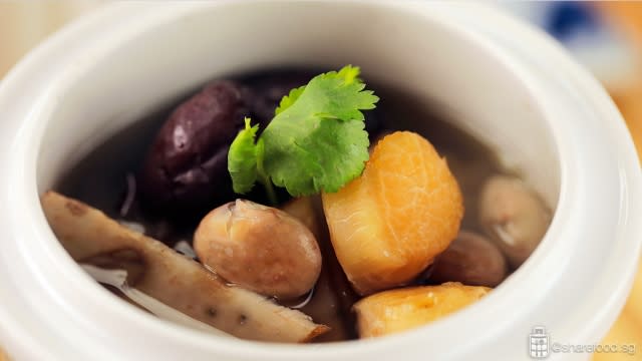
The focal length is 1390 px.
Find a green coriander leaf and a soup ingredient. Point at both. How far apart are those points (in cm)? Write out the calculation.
Green coriander leaf: pixel (309, 137), depth ~ 19.8 cm
Soup ingredient: pixel (172, 276), depth ~ 19.8 cm
Gap across the image ~ 2.8 cm
Depth gap = 19.8 - 19.8 = 0.0 cm
Straight-line distance = sqrt(gap across the image**2 + depth gap**2) = sqrt(2.8**2 + 0.0**2) = 2.8 cm
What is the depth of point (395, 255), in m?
0.19
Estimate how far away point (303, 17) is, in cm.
23.3
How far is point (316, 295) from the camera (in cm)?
19.9
